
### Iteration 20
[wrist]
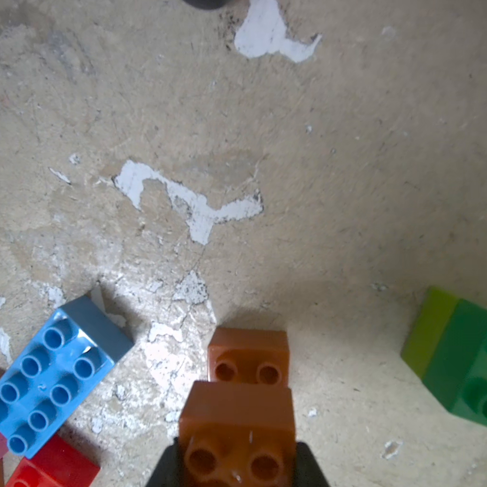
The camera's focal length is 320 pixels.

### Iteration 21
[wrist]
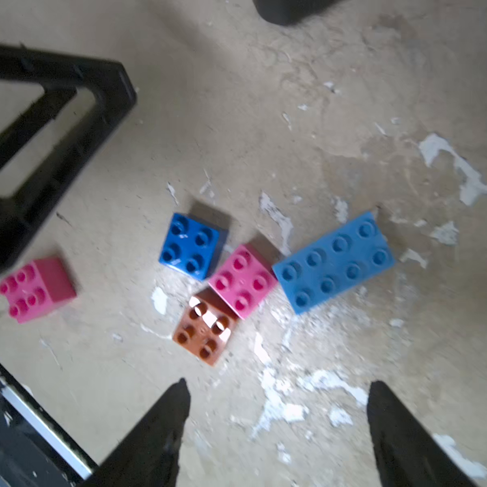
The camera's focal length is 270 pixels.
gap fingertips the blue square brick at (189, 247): 10 cm
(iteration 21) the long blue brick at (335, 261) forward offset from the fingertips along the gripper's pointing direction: 7 cm
